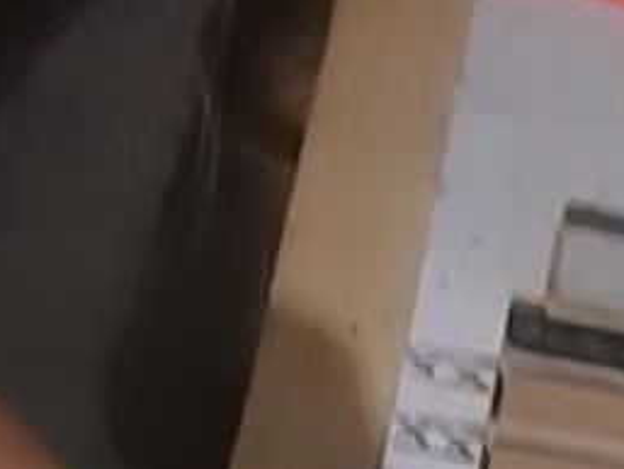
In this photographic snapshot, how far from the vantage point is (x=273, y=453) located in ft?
1.941

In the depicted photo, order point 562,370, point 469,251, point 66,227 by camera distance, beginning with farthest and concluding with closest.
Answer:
1. point 66,227
2. point 469,251
3. point 562,370

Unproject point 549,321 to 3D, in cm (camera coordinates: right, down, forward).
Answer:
(9.7, 3.5, 55.6)

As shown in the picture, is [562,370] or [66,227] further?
[66,227]

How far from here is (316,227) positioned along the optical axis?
0.621m

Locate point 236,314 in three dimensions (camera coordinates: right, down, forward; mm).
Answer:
(-74, 79, 1368)

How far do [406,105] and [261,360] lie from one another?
132mm

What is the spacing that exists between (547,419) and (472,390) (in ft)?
0.122

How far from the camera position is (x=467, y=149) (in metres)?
0.619

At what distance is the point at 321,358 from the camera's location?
602mm

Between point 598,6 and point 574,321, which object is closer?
point 574,321

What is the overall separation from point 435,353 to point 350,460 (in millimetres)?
60

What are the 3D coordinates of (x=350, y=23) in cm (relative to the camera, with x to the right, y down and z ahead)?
(1.8, -9.7, 63.9)

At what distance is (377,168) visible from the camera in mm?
622

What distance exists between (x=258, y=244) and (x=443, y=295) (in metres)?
0.778

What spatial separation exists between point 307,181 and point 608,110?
141mm

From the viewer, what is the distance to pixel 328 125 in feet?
2.069

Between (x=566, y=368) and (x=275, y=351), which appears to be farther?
(x=275, y=351)

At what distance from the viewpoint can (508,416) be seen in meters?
0.544

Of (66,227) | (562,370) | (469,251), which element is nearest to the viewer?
(562,370)

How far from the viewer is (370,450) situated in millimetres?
589

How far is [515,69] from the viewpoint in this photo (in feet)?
2.067

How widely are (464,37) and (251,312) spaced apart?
0.740 meters
